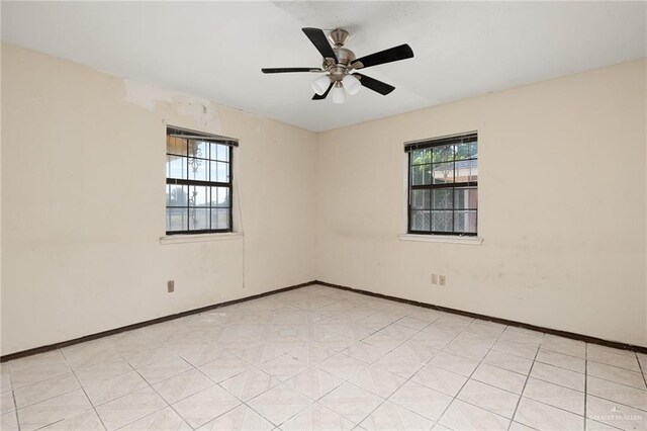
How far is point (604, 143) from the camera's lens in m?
2.83

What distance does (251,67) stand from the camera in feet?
9.51

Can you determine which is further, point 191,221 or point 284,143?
point 284,143

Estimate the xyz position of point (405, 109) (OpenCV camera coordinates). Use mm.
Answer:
(1058, -1357, 4031)

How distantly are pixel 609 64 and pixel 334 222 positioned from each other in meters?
3.55

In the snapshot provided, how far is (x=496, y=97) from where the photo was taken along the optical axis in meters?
3.41

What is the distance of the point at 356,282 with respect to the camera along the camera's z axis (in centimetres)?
471

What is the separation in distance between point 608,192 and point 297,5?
305 centimetres

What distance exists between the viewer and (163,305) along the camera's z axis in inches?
134

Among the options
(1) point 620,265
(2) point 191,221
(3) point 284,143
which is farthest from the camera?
(3) point 284,143

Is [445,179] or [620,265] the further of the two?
[445,179]

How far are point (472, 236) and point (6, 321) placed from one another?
4470 mm

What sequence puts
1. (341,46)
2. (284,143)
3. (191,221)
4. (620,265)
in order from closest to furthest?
(341,46)
(620,265)
(191,221)
(284,143)

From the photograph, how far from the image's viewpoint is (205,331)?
10.3 ft

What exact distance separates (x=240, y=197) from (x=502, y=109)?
3267mm

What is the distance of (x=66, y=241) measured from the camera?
9.14 ft

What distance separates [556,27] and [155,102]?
3.62 metres

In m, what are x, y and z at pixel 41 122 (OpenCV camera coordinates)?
(-2.38, -0.78, 2.66)

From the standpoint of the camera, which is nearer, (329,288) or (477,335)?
(477,335)

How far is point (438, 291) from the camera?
386cm

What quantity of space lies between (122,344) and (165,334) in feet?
1.17

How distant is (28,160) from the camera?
259 cm

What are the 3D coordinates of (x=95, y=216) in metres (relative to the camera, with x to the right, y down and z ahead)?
(-2.14, 0.00, 2.95)
